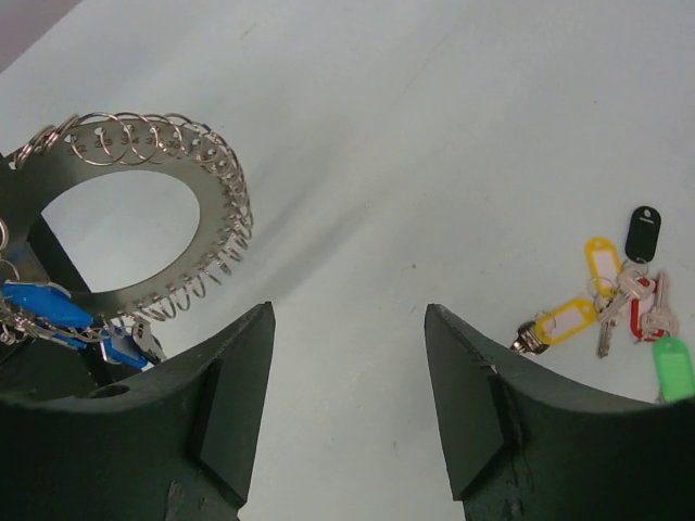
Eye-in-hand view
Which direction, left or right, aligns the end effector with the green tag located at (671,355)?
right

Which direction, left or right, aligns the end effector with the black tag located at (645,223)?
right

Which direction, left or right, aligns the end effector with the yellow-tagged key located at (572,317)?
right

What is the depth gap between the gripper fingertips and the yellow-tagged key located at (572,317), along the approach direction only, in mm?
93 mm

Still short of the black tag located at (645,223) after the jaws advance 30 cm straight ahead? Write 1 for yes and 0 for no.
0

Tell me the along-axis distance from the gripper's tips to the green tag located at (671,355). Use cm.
5.8 cm

